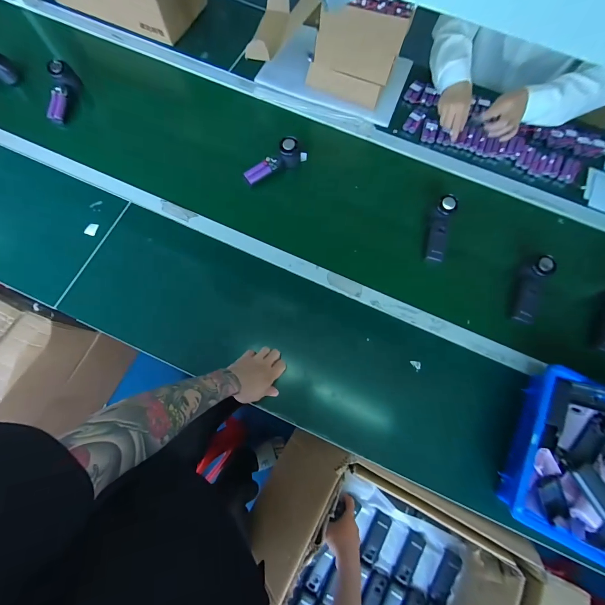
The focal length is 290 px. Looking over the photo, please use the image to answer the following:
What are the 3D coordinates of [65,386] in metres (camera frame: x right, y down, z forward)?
(-0.782, 0.276, 0.970)

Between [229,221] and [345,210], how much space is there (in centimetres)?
37.0

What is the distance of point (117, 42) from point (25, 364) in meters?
0.972

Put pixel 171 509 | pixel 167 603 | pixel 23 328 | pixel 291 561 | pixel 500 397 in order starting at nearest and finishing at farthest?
pixel 167 603 < pixel 171 509 < pixel 291 561 < pixel 500 397 < pixel 23 328

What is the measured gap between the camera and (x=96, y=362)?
105.5 cm

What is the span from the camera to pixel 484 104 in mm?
821

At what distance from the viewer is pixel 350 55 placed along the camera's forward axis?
0.719 m

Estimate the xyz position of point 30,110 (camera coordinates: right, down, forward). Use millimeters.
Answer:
(-761, -537, 821)

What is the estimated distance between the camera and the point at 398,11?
0.617 meters

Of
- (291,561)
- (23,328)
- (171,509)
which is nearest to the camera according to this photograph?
(171,509)

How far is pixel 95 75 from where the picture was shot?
3.267 ft

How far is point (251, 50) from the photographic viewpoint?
761 millimetres

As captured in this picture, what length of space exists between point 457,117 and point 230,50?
0.678m

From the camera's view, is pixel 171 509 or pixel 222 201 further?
pixel 222 201

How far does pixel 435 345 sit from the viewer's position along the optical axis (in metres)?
0.714

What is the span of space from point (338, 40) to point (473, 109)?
43.0 centimetres

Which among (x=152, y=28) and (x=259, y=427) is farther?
(x=259, y=427)

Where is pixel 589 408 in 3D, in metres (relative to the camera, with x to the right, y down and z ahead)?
(0.530, 0.197, 0.543)

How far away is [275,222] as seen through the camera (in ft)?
2.969

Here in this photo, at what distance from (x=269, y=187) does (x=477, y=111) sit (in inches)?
24.52

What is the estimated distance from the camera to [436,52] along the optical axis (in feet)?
2.533

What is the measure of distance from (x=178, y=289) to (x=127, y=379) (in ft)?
1.727

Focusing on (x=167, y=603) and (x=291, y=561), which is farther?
(x=291, y=561)
